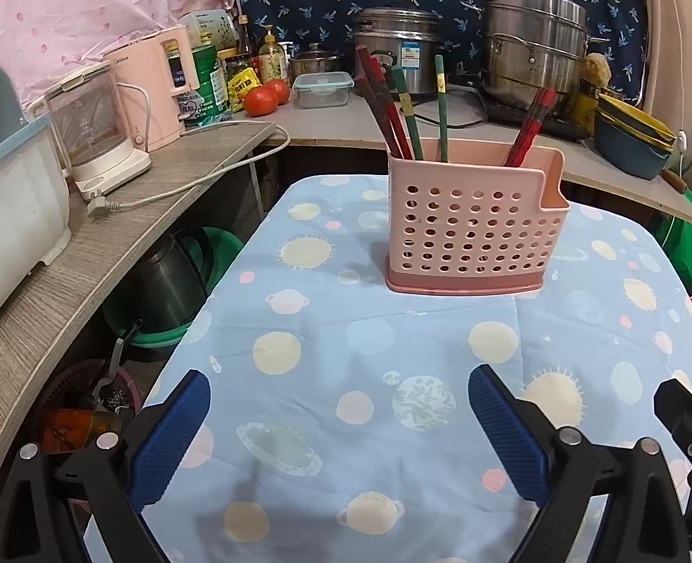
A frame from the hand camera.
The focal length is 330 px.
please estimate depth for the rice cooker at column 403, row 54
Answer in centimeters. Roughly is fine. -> 66 cm, roughly.
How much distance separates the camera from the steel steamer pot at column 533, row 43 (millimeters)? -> Estimated at 483 mm.
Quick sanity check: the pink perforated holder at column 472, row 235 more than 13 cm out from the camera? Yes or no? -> Yes.
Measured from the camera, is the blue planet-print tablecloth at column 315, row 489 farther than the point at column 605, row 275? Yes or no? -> No.
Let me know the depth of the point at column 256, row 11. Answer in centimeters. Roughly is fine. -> About 86 cm.
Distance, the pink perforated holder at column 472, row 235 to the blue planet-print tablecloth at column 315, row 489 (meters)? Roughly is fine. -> It's about 0.25 m.
